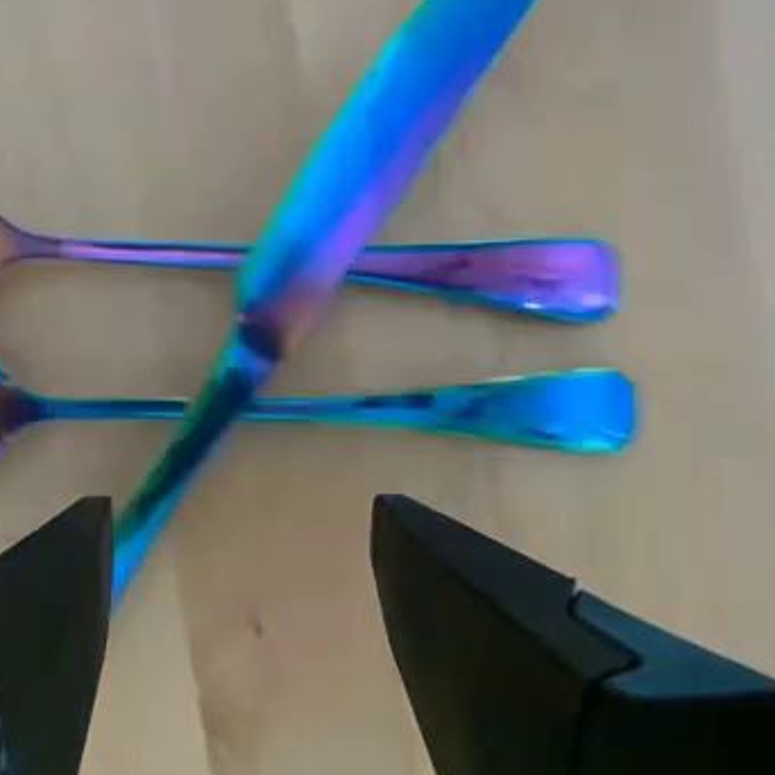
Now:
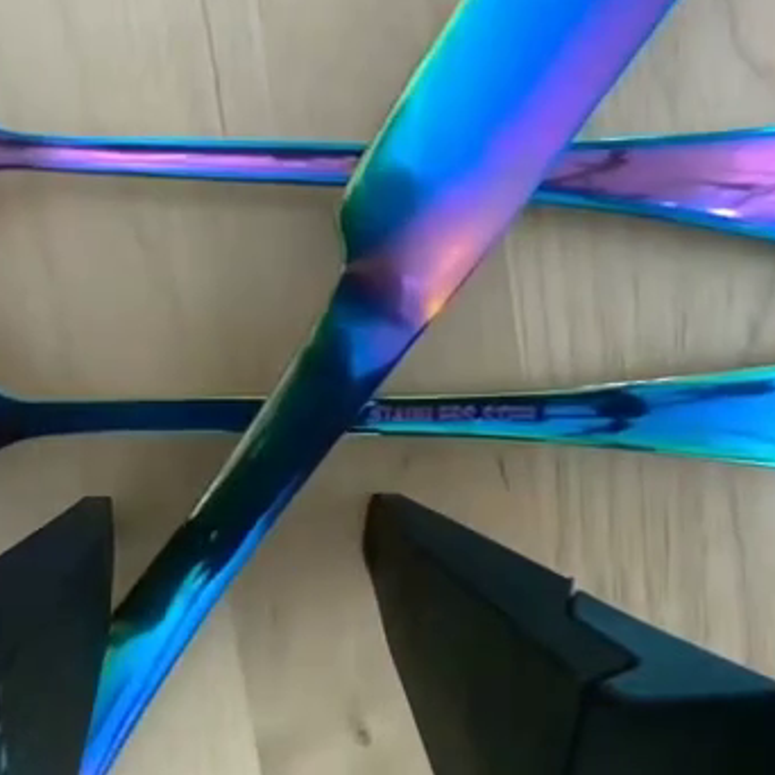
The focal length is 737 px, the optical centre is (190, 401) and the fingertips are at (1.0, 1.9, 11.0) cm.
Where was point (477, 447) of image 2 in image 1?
[326, 429]
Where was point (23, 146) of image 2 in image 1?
[48, 244]
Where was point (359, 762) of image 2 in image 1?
[255, 649]
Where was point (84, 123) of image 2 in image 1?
[88, 231]
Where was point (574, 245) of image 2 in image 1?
[383, 309]
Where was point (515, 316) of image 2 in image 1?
[349, 349]
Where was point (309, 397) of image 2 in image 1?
[214, 401]
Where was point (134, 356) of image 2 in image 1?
[114, 371]
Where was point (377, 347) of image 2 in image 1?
[254, 371]
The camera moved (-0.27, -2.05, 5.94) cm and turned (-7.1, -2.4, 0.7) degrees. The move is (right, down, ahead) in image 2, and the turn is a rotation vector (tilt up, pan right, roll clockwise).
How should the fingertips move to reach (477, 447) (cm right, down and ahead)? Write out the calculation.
Match in image 1: (326, 429)
Lens distortion: small
Without the rotation = (326, 429) rotated by (7.1, 2.4, -0.7) degrees = (358, 335)
Disparity in x = 358 - 477 = -119 px
Pixels from centre = 358 - 190 = 168 px
Depth = (focal length * move right - pixels from centre * move ahead) / disparity = (737 * (-0.27) - 168 * 5.94) / (-119) = (-198.99 - 997.92) / (-119) = -1196.91 / (-119) = 10.1 cm
Right of the camera = (x - centre x) * depth / focal length = (477 - 190) * 10.1 / 737 = 3.9 cm
Down from the camera = (y - centre y) * depth / focal length = (447 - 401) * 10.1 / 737 = 0.6 cm
From the fingertips = (right, down, depth) - fingertips = (3.9, 0.6, 10.1) - (1.0, 1.9, 11.0) = (2.9, -1.3, -0.9) cm
Between the fingers? maybe
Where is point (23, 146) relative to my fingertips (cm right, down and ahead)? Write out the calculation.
Match in image 1: (48, 244)
Lens distortion: small
Without the rotation = (48, 244) rotated by (7.1, 2.4, -0.7) degrees = (73, 149)
Disparity in x = 73 - 23 = 50 px
Pixels from centre = 73 - 190 = -117 px
Depth = (focal length * move right - pixels from centre * move ahead) / disparity = (737 * (-0.27) - (-117) * 5.94) / 50 = (-198.99 - (-694.98)) / 50 = 495.99 / 50 = 9.9 cm
Right of the camera = (x - centre x) * depth / focal length = (23 - 190) * 9.9 / 737 = -2.2 cm
Down from the camera = (y - centre y) * depth / focal length = (146 - 401) * 9.9 / 737 = -3.4 cm
From the fingertips = (right, down, depth) - fingertips = (-2.2, -3.4, 9.9) - (1.0, 1.9, 11.0) = (-3.2, -5.3, -1.1) cm
Between the fingers? no
